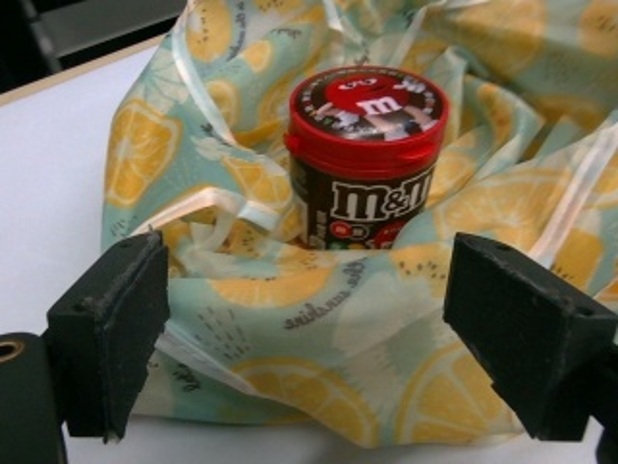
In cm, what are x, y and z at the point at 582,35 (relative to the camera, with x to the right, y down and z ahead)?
(13.3, -9.6, 21.7)

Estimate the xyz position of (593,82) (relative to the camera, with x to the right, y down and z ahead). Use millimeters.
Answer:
(141, -75, 222)

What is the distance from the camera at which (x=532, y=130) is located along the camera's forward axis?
22.1 cm

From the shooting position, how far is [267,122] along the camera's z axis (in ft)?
0.75

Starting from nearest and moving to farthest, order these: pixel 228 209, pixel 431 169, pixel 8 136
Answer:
pixel 228 209, pixel 431 169, pixel 8 136

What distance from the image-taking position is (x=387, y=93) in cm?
17.1

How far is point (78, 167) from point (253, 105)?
14.0 centimetres

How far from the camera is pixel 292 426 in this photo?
161 mm

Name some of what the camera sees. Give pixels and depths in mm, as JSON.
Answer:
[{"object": "bag", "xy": [325, 319], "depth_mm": 119}]

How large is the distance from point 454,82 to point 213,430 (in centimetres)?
22.6

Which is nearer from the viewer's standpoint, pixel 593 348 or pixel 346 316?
pixel 593 348

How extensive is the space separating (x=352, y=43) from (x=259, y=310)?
175 millimetres

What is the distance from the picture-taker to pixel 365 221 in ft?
0.57

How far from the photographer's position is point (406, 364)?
12.2cm

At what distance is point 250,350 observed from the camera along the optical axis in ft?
0.40

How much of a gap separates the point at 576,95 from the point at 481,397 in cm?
18.2

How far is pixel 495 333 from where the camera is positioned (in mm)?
84

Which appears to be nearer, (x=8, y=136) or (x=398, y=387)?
(x=398, y=387)
